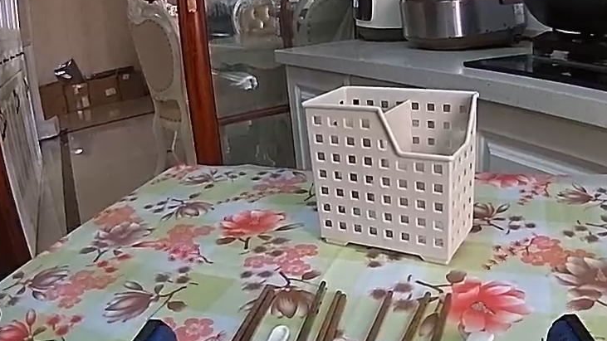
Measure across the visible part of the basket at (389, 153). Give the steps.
Physical size ≈ 16.4 cm
Edges: (384, 249), (391, 88)
Size in pixels = sqrt((391 - 384)^2 + (249 - 88)^2) = 161 px
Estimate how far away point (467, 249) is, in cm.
49.9
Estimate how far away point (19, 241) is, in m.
1.376
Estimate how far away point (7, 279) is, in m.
0.481
